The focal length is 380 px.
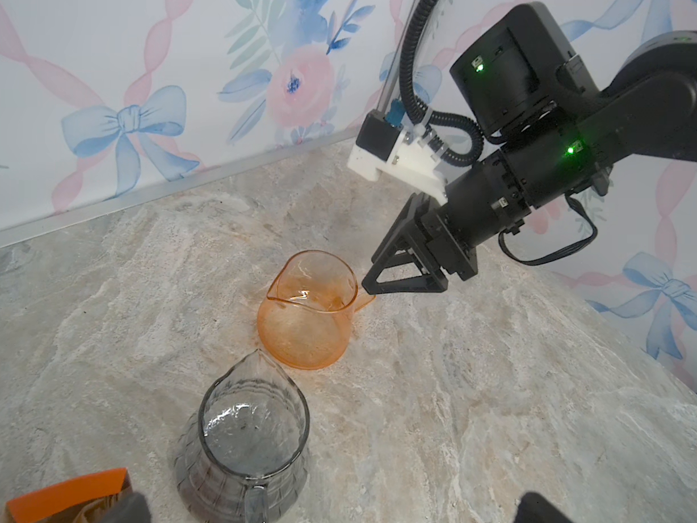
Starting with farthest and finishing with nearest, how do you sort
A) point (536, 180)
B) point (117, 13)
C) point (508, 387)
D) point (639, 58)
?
point (508, 387), point (117, 13), point (536, 180), point (639, 58)

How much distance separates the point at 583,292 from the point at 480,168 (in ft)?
1.627

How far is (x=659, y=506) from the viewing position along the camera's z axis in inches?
16.85

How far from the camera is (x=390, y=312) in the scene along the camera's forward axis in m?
0.489

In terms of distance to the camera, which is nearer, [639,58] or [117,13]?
[639,58]

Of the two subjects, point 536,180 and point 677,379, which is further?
point 677,379

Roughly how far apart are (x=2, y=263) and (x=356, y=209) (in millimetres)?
431

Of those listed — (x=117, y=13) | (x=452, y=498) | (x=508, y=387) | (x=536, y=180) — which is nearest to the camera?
(x=536, y=180)

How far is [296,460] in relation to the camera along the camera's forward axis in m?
0.257

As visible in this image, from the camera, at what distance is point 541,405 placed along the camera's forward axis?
468 millimetres

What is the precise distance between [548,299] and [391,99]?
0.465m

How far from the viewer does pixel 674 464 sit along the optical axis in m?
0.475

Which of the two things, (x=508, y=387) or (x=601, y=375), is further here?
(x=601, y=375)

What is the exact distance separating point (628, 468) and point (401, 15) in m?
0.717

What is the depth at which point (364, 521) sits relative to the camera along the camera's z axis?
1.059ft

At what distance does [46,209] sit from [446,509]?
0.531m

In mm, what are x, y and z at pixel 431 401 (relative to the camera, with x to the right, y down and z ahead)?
(93, 149, 423)

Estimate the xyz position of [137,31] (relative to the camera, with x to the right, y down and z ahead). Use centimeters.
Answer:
(-21.9, -22.1, 40.7)

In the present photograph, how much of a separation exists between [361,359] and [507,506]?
7.92 inches

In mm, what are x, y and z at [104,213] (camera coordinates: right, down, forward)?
(-290, -51, 449)

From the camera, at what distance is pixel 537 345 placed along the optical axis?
0.535 meters

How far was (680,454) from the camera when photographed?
0.488m

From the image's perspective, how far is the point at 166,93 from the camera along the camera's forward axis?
46.7cm
